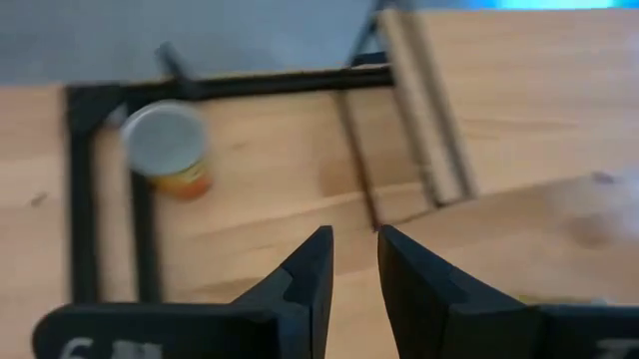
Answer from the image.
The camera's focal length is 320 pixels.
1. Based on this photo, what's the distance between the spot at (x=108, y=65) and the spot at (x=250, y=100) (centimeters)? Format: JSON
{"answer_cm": 120.7}
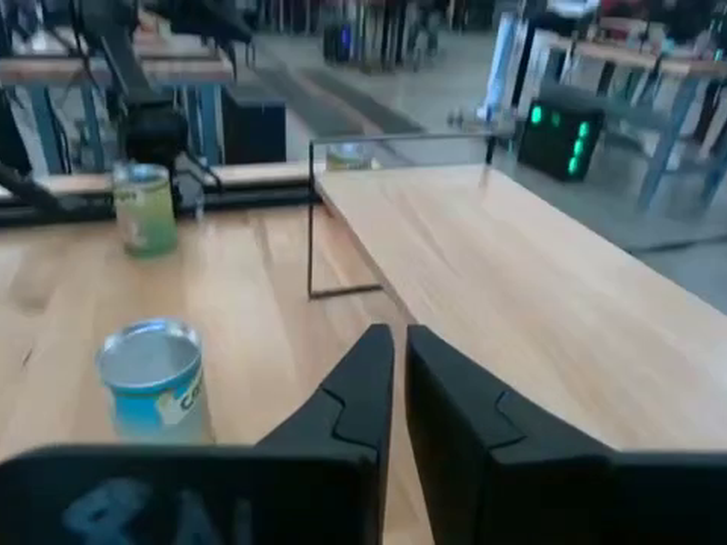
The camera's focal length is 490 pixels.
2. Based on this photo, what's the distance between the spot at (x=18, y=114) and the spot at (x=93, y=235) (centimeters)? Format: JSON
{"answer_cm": 157.8}
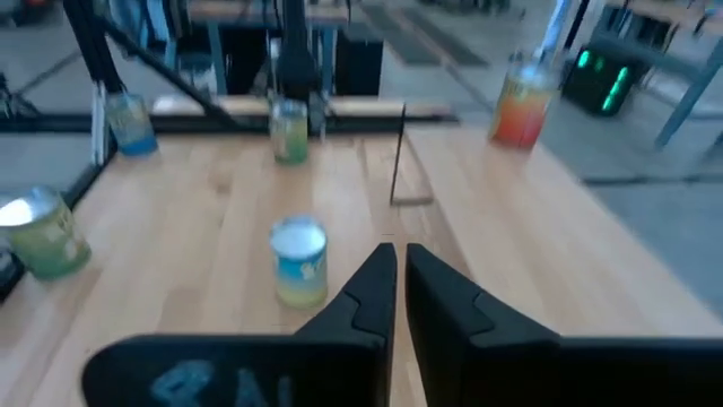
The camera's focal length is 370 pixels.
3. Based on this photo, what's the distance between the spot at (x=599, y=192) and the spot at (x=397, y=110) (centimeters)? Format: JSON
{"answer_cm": 204.4}
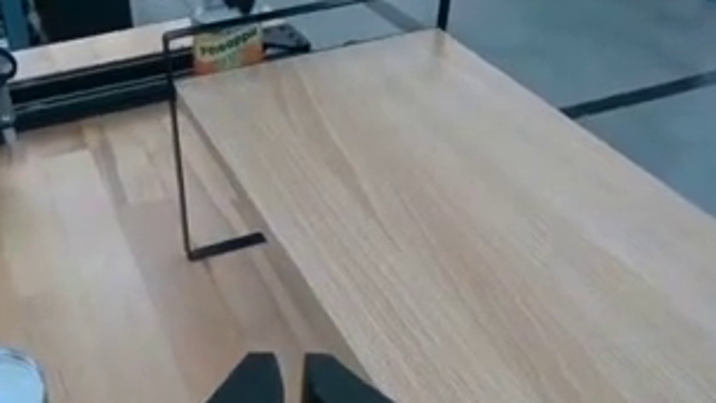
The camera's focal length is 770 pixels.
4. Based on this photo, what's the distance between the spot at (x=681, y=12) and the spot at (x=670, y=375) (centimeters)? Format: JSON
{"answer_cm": 335.8}
